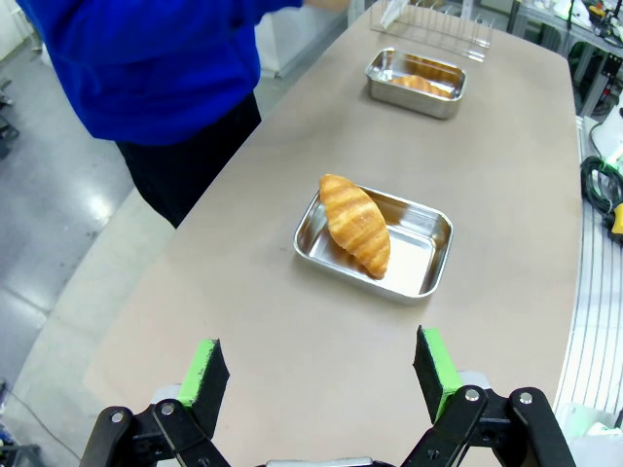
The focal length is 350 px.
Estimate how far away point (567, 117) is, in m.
0.605
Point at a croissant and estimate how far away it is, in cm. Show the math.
Pixel: (357, 229)
Edge pixels: (320, 187), (389, 256)
Size in the image = sqrt((389 - 320)^2 + (256 - 187)^2) = 98 px
Physical size ≈ 12.3 cm
Distance from the camera = focal length * physical size / size in the image = 350 * 12.3 / 98 = 43.9 cm
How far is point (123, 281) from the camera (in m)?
1.518
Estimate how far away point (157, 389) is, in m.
0.401
